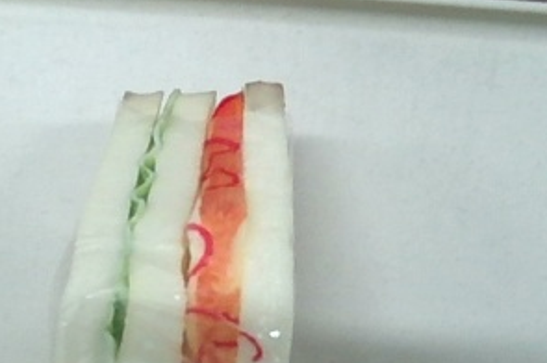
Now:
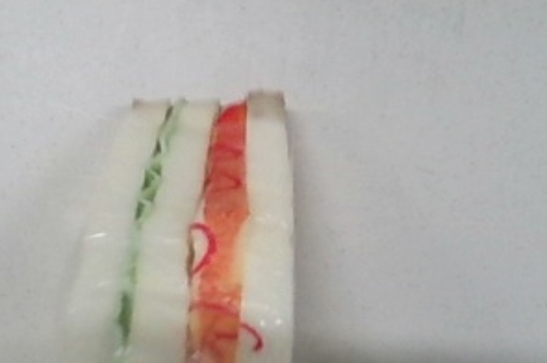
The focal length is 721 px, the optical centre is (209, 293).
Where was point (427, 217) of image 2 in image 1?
[461, 251]
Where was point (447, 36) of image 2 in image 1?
[480, 88]
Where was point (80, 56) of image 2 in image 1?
hidden
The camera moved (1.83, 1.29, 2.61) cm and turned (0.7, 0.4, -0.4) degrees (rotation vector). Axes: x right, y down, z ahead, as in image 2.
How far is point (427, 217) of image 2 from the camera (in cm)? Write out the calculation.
Same point in image 1: (461, 251)
Lens distortion: small
With the camera's turn undone = (461, 251) rotated by (-0.7, -0.4, 0.4) degrees = (455, 262)
Disparity in y = 262 - 217 = 45 px
Pixels from centre = 262 - 293 = -31 px
Depth = (focal length * move down - pixels from centre * move ahead) / disparity = (721 * 1.29 - (-31) * 2.61) / 45 = (930.09 - (-80.91)) / 45 = 1011 / 45 = 22.5 cm
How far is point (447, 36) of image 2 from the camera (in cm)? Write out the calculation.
Same point in image 1: (480, 88)
Lens distortion: small
With the camera's turn undone = (480, 88) rotated by (-0.7, -0.4, 0.4) degrees = (475, 100)
Disparity in y = 100 - 36 = 64 px
Pixels from centre = 100 - 293 = -193 px
Depth = (focal length * move down - pixels from centre * move ahead) / disparity = (721 * 1.29 - (-193) * 2.61) / 64 = (930.09 - (-503.73)) / 64 = 1433.82 / 64 = 22.4 cm
